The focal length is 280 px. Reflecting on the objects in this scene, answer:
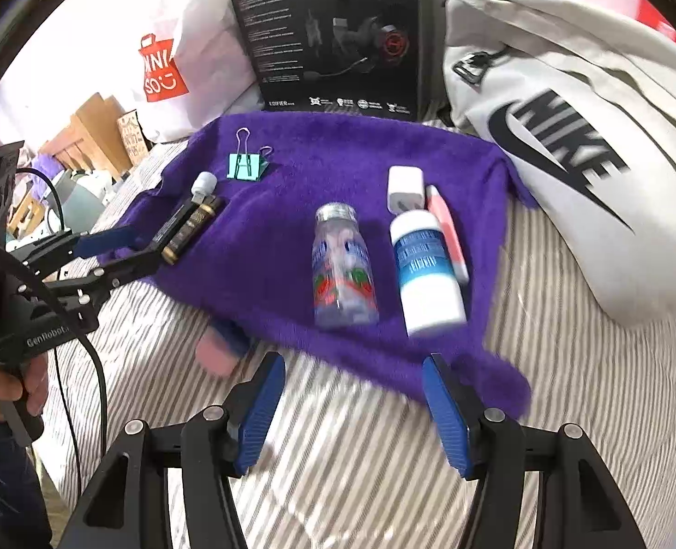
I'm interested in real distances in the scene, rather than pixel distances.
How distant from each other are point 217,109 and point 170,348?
306mm

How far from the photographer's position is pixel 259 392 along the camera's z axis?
0.09 meters

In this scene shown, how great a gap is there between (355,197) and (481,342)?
0.508ft

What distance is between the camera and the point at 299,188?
0.25 metres

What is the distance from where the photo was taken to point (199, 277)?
0.22m

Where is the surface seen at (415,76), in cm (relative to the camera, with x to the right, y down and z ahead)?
(7.5, -20.5, 23.3)

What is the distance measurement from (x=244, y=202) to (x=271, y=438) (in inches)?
7.96

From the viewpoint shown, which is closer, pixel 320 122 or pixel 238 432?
pixel 238 432

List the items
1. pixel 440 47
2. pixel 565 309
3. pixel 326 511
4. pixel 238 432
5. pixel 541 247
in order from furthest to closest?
1. pixel 440 47
2. pixel 541 247
3. pixel 565 309
4. pixel 326 511
5. pixel 238 432

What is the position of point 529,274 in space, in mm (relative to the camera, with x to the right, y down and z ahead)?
(145, -1, 180)

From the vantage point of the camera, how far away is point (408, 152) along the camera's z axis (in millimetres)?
238

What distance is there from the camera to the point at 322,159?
26.5 centimetres

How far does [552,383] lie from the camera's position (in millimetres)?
140

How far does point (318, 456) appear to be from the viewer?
5.83 inches

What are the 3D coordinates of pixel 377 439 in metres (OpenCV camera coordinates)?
(0.022, 0.099, 0.148)

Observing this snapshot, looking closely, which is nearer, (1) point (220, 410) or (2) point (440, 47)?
(1) point (220, 410)

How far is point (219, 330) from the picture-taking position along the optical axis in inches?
6.97

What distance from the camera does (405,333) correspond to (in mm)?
172

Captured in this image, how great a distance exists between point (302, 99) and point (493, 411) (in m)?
0.37

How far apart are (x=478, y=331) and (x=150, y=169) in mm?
469

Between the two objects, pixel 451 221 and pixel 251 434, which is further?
pixel 451 221

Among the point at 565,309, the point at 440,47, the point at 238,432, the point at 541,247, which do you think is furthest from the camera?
the point at 440,47

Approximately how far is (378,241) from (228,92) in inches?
11.59
